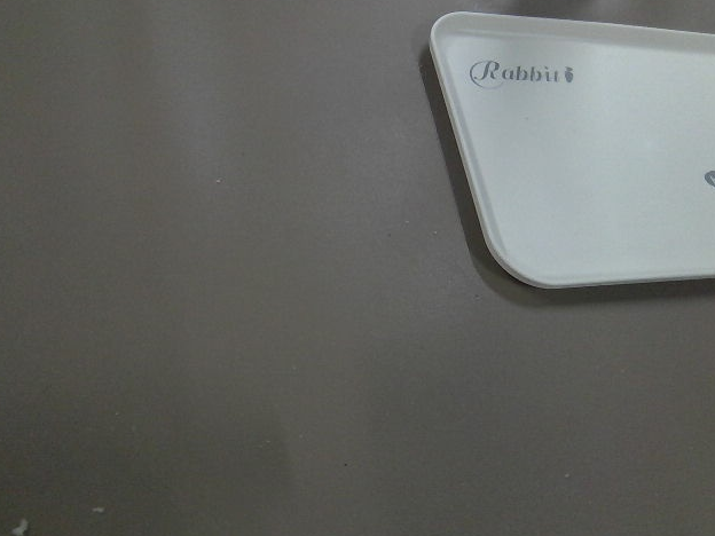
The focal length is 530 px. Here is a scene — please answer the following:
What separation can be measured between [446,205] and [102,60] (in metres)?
0.224

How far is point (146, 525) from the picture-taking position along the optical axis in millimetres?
215

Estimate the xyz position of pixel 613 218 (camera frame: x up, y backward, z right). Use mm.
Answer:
(32, -343, 164)

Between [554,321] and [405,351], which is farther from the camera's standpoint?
[554,321]

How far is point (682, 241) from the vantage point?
1.133ft

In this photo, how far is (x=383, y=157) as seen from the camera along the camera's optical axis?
32.8 centimetres

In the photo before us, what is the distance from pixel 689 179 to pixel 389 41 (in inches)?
9.14

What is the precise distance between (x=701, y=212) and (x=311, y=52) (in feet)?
0.935

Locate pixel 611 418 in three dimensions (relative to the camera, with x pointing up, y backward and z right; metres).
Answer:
(-0.079, -0.279, 0.133)

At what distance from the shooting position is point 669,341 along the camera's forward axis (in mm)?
309

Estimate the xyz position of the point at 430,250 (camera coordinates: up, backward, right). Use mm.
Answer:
(10, -304, 41)

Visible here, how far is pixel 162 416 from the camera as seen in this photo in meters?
0.235

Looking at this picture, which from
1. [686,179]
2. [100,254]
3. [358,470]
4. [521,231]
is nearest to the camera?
[358,470]

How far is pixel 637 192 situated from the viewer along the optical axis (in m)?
0.357

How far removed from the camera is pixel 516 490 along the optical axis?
0.251 meters

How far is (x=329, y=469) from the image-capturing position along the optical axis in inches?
9.42

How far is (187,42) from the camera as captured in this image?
1.112 feet

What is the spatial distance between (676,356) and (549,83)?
0.210 metres

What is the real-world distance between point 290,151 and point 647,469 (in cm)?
25.8

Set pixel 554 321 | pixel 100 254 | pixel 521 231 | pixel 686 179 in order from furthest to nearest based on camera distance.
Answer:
1. pixel 686 179
2. pixel 521 231
3. pixel 554 321
4. pixel 100 254

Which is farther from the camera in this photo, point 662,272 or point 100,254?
point 662,272

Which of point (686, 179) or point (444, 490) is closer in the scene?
point (444, 490)

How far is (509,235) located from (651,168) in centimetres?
13.5
